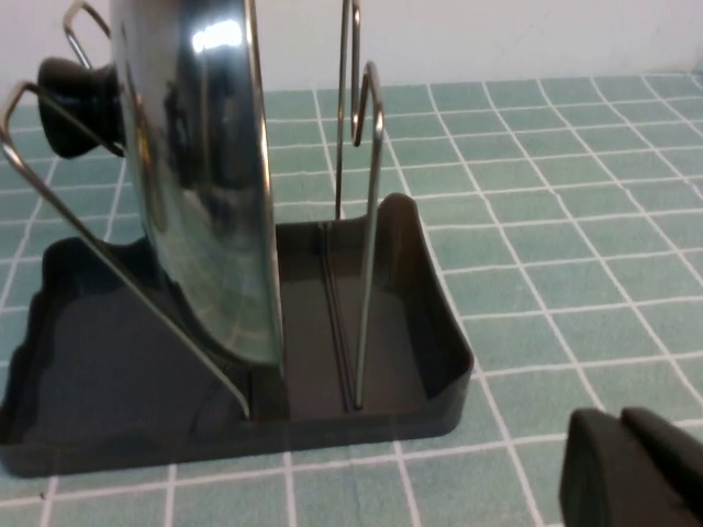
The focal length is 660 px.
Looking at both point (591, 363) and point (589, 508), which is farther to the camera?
point (591, 363)

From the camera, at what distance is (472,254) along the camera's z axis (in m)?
0.416

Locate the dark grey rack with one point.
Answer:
[221, 363]

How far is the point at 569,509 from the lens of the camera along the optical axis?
11.7 cm

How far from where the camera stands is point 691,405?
13.08 inches

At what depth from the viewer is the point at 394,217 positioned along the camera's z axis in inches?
15.74

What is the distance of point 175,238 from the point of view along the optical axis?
20.9 cm

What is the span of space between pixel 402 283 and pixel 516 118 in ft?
0.780

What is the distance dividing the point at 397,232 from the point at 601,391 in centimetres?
14.4

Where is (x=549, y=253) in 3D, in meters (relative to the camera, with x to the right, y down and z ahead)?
(0.126, -0.016, 0.420)

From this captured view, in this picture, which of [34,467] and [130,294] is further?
[130,294]

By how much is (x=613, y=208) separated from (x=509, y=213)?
2.92 inches

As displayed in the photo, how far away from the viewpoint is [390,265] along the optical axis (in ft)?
1.301

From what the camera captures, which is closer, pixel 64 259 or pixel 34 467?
pixel 34 467

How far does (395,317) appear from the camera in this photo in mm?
368

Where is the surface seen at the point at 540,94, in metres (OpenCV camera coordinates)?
(0.167, -0.160, 0.584)

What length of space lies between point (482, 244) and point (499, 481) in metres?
0.171

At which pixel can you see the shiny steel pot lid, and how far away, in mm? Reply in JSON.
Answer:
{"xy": [203, 165], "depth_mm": 190}

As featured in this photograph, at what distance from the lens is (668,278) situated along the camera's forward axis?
40.5 centimetres
